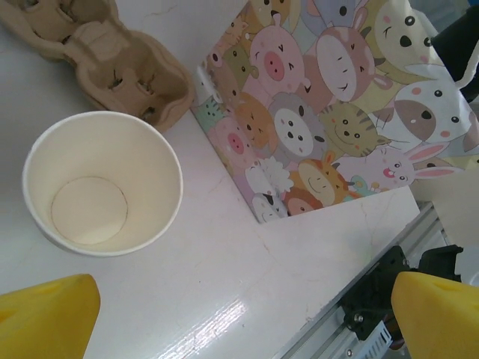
Suppose you drive the end effector forward by 10 cm. Would you still come up short of the bag seen at 322,111? Return a boolean. -> true
Lining up with the cup carrier seen at 97,60 — what's the left/right and up/down move for the gripper? (in centimeters) -> 14.1 to the left, then 5.3 up
How far must the end effector travel sideways and vertically to aim directly at the bag seen at 322,111? (in centimeters) -> 6.5 to the right, then 1.7 up
Tell me whether the lidless cup seen at 101,183 is left or right of the end effector. -> left
If we only count the gripper's forward direction, how far is the lidless cup seen at 101,183 from the fingertips? (in centimeters) Just the number. -> 16.9
